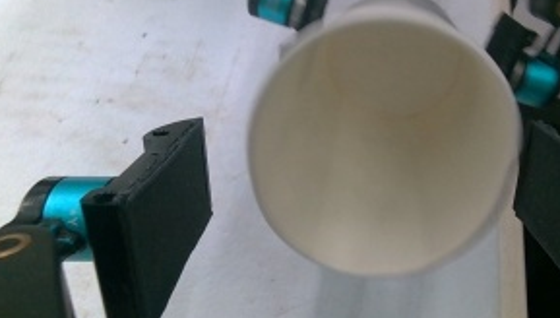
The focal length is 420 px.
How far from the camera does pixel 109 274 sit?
7.2cm

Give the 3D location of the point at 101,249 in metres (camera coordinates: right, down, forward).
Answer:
(-0.028, 0.014, 0.071)

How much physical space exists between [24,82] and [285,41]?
142mm

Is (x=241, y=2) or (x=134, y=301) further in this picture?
(x=241, y=2)

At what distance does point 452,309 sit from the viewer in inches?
6.70

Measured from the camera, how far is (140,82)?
0.232 metres

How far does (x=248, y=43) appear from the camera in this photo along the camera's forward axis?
23.8 cm

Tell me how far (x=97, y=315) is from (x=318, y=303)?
90mm

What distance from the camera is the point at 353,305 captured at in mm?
175

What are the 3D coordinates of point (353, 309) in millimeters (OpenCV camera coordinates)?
(31, 62, 174)

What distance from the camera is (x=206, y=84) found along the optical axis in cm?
22.8

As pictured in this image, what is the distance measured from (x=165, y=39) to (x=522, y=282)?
0.219m

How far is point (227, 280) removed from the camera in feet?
0.603

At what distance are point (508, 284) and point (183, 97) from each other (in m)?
0.179

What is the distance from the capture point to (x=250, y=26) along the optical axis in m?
0.244

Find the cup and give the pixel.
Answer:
[384, 140]

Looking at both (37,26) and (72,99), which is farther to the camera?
(37,26)

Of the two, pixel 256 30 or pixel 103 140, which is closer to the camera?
pixel 103 140
